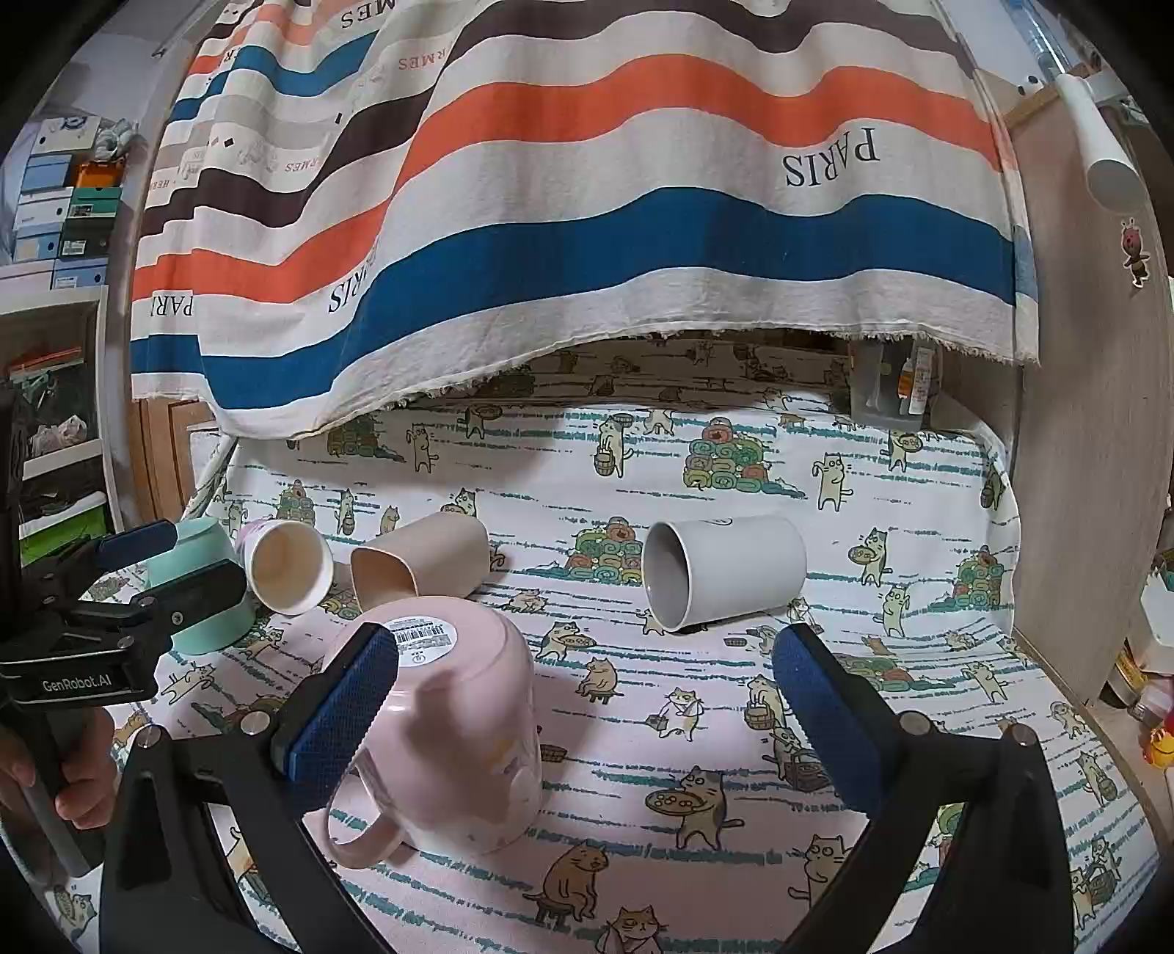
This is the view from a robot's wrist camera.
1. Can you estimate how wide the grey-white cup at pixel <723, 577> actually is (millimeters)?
73 mm
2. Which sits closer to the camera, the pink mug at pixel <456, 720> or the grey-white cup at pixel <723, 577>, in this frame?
The pink mug
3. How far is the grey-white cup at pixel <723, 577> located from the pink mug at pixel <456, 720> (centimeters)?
21.5 cm
